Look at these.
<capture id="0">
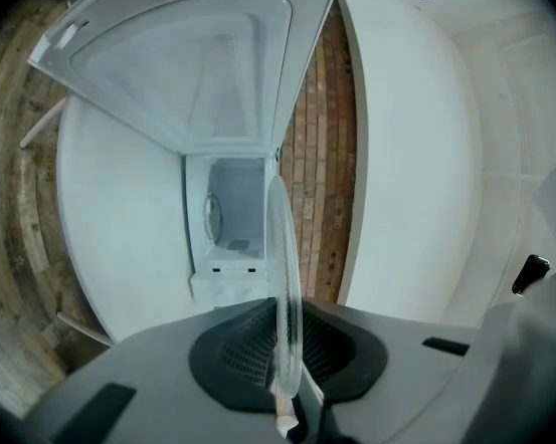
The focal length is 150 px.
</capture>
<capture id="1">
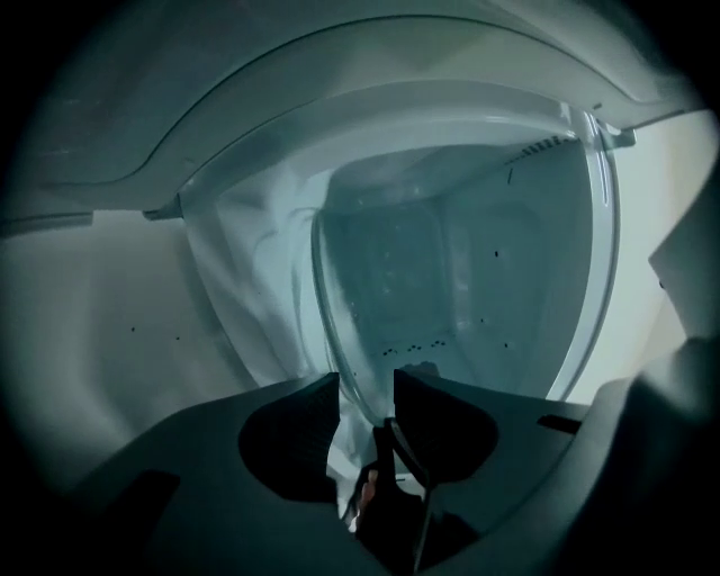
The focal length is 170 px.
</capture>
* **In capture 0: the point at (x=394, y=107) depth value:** 57.5 centimeters.
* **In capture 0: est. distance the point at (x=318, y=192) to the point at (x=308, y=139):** 27.4 centimeters.
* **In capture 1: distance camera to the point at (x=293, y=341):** 13.2 centimeters.
